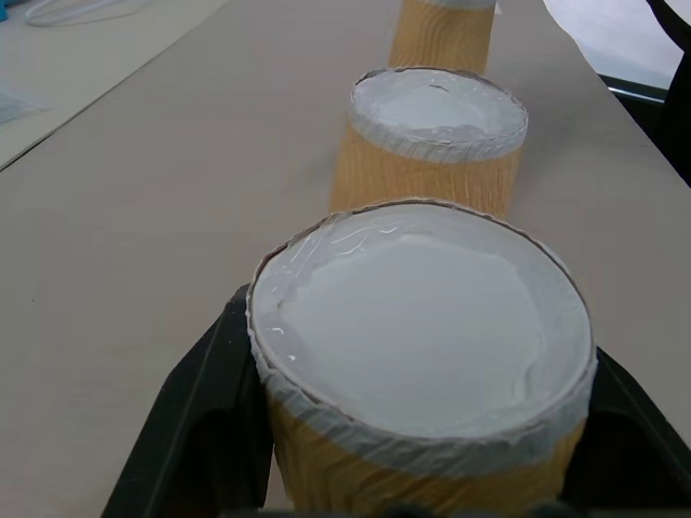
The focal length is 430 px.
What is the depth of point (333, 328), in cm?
6.5
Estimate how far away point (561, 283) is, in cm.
6.9
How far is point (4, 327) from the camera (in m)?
0.151
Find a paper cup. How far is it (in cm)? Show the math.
Pixel: (423, 350)
Edge pixels: (255, 357), (595, 357)
Apparent size = 595 - 255 = 340 px
Real size ≈ 5.0 cm
Distance = focal length * real size / apparent size = 430 * 5.0 / 340 = 6.3 cm
